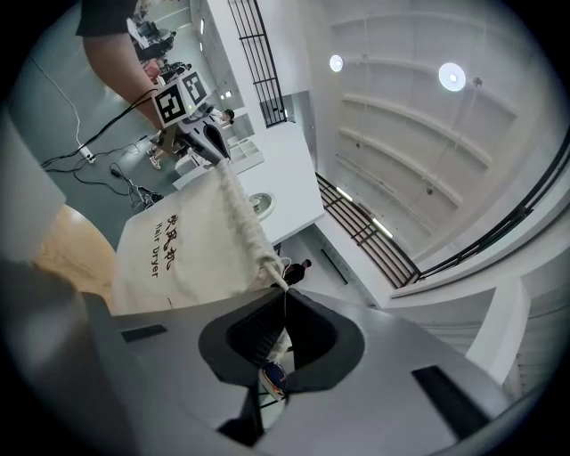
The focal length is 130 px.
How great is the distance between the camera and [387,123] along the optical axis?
3.298 m

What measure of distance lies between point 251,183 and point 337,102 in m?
5.434

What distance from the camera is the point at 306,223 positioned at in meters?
1.798

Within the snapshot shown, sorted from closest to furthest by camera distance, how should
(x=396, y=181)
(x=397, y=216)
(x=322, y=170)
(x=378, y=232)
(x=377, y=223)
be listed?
(x=378, y=232), (x=396, y=181), (x=397, y=216), (x=377, y=223), (x=322, y=170)

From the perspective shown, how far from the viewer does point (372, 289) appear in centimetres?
235.0

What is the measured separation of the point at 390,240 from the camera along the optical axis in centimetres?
286.8

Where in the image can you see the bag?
(183, 253)

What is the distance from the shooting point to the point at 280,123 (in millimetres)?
4349

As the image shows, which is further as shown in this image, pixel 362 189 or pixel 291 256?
pixel 362 189

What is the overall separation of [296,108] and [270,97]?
6.547ft

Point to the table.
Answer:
(63, 253)

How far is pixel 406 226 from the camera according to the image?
4433 millimetres

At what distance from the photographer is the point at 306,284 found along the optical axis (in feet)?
12.388

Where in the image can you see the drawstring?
(285, 305)

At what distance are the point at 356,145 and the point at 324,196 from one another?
3253mm

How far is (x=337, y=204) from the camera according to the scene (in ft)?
12.426

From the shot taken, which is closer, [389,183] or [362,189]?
[389,183]

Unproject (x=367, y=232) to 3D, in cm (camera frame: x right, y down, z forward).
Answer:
(204.1, 22.6, 314.4)

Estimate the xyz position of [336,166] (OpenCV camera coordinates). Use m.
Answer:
(2.692, -3.130, 6.861)

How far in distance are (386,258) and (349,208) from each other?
165.2 cm
